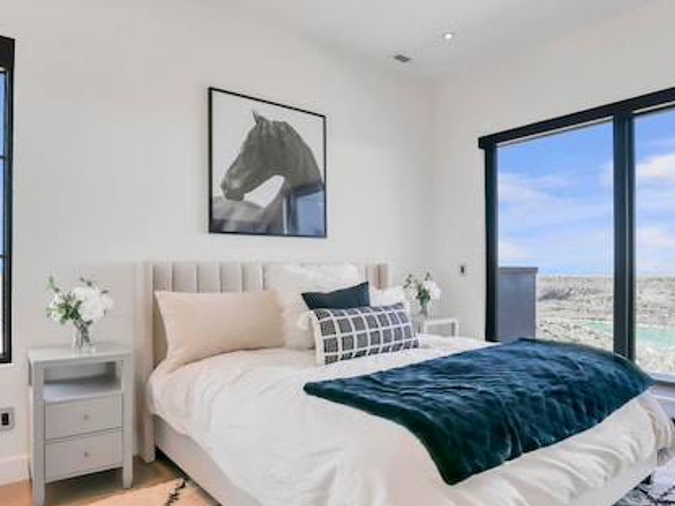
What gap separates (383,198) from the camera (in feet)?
13.9

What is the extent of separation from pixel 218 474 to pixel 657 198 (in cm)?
330

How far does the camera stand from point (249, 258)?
3.38m

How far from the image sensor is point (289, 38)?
12.1 feet

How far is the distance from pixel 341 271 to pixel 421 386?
1671 mm

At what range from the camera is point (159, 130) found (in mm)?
3038

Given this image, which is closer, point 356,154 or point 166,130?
point 166,130

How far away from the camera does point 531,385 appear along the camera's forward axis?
178 centimetres

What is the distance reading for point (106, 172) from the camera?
112 inches

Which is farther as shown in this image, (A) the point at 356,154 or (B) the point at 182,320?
(A) the point at 356,154

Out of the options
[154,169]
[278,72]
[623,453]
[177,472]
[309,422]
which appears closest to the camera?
[309,422]

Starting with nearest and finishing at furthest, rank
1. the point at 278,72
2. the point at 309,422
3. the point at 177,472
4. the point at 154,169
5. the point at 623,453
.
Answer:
the point at 309,422, the point at 623,453, the point at 177,472, the point at 154,169, the point at 278,72

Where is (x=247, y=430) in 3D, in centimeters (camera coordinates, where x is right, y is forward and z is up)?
(-34, 175, -67)

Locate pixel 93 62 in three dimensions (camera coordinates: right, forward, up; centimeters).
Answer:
(-139, 284, 107)

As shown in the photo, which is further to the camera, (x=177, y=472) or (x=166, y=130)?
(x=166, y=130)

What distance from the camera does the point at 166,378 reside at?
8.16 ft

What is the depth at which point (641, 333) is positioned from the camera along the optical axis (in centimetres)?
335

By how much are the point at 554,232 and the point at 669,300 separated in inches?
37.9

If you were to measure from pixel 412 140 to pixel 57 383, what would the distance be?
11.3ft

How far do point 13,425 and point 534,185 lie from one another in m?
4.00

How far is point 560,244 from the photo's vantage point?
12.6 feet

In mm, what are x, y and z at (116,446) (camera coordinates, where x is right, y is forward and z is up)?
(-1110, 2351, -976)

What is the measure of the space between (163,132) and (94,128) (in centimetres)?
39
